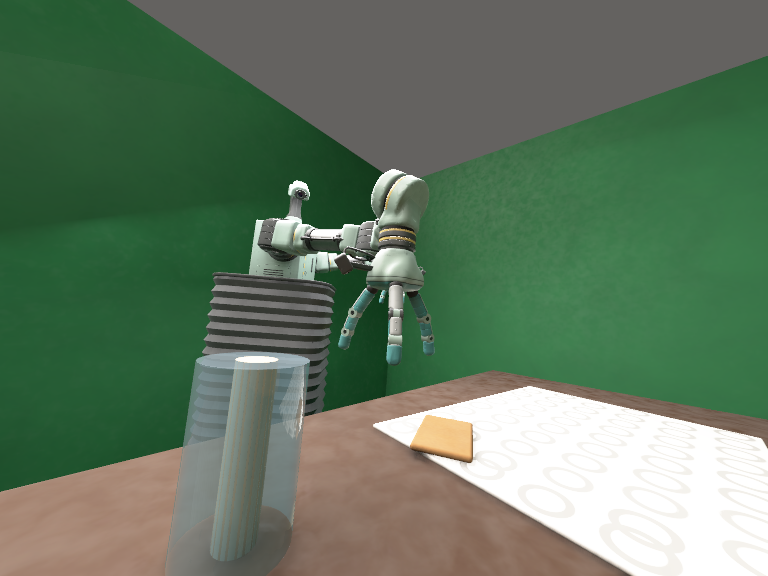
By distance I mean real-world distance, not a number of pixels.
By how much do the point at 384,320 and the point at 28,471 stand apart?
2569 millimetres

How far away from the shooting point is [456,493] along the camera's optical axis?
0.355 m

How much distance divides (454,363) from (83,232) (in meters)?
2.768

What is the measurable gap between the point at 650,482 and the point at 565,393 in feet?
2.114

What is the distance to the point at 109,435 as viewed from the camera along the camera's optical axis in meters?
1.468

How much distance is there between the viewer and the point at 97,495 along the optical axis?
0.303 meters

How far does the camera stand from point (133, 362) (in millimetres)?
1545

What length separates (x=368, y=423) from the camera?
0.567m

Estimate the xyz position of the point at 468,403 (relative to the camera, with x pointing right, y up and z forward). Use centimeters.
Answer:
(23.1, -31.6, 73.9)

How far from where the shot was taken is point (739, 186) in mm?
1600

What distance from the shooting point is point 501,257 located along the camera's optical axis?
8.105ft

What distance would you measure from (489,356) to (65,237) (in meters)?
2.903

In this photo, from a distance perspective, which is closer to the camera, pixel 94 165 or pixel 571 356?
pixel 94 165

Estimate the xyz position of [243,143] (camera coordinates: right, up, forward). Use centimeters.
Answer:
(-105.1, 108.1, 201.9)

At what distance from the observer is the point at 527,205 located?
238.0cm

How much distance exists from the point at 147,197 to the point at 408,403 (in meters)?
1.914

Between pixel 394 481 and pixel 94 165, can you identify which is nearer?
pixel 394 481

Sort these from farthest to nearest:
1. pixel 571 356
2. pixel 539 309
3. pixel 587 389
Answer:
pixel 539 309 > pixel 571 356 > pixel 587 389

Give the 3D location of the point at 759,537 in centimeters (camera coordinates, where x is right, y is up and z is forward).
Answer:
(42.3, -28.1, 30.4)

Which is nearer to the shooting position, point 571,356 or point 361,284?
point 571,356

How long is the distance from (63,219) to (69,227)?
0.042 meters

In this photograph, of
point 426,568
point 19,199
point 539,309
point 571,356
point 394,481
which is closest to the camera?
point 426,568

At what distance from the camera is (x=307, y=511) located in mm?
303
